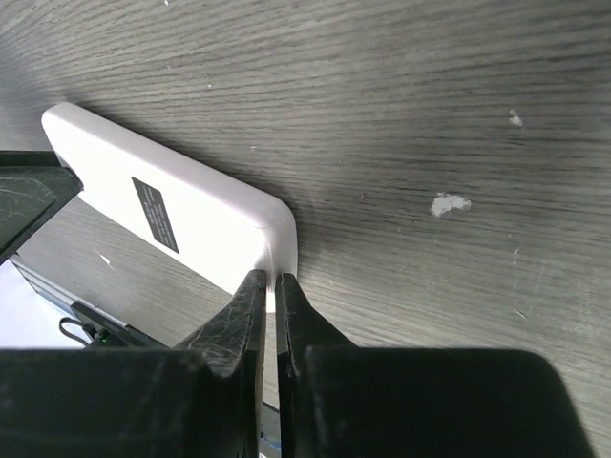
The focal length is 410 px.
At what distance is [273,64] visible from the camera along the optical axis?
4.37 inches

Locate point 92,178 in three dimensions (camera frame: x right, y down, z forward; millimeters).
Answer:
(-99, -23, 185)

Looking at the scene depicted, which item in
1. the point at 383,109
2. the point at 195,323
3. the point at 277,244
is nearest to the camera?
the point at 383,109

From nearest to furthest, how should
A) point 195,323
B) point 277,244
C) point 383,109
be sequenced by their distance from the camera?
point 383,109 → point 277,244 → point 195,323

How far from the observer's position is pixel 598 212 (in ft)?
0.289

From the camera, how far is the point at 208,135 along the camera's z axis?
145 millimetres

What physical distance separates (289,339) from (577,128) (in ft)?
0.224

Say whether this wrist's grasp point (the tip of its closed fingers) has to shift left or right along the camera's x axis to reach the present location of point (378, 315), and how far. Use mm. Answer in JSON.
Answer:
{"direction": "right", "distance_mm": 39}

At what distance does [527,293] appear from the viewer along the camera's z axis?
4.35 inches

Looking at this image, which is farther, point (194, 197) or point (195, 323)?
point (195, 323)

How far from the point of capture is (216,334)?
85 mm

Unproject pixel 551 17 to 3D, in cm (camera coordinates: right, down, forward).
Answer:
(4.2, -3.6, 7.3)

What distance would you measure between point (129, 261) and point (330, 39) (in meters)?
0.236

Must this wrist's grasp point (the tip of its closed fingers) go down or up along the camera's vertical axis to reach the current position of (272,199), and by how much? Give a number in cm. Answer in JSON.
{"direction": "up", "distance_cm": 2.7}

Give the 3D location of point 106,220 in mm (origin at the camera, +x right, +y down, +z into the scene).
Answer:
(-130, -5, 260)

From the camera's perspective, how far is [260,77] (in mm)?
116

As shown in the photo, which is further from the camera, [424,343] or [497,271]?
[424,343]

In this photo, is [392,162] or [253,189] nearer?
[392,162]

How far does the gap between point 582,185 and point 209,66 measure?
4.01 inches

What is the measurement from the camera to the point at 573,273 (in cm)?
10.0

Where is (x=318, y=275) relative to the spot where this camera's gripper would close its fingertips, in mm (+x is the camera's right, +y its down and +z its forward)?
(17, 0, 11)

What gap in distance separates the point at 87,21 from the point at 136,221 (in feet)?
0.270

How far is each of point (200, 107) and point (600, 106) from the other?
10.9 cm

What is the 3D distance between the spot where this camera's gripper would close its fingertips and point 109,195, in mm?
91

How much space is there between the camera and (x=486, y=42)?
0.080 metres

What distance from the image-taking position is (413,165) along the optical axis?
0.106 meters

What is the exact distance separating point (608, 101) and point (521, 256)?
4.1cm
